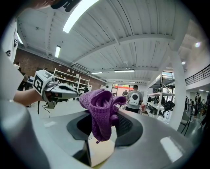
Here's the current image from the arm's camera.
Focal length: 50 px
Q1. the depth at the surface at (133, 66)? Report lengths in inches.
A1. Roughly 101.3 in.

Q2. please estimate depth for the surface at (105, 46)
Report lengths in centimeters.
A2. Roughly 145.3 cm.

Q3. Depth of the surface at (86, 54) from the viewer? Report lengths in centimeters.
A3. Roughly 208.7 cm.

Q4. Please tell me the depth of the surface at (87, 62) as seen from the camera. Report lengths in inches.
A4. Roughly 122.8 in.

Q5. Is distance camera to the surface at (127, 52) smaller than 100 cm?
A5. No.

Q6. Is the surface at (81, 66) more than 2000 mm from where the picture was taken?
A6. Yes.

